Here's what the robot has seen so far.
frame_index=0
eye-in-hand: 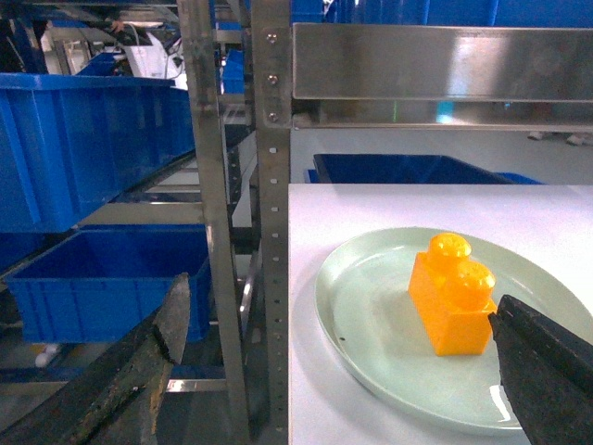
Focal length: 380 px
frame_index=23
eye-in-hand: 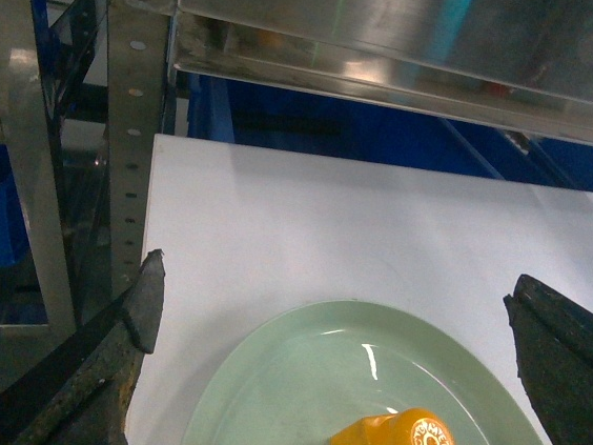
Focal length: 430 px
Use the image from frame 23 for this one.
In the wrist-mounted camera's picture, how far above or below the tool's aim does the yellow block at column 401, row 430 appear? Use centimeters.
down: 8.9
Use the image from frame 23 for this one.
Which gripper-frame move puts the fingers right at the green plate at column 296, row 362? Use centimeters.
left: 0.7, down: 11.4, forward: 7.2
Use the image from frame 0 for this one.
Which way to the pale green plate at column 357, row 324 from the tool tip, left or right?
right
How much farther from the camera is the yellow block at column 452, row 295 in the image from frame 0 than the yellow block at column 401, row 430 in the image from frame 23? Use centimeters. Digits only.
5.7
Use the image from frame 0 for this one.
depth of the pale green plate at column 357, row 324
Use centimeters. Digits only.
25.7
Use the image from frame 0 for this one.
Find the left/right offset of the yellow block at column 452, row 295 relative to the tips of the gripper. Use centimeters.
right: 7.9
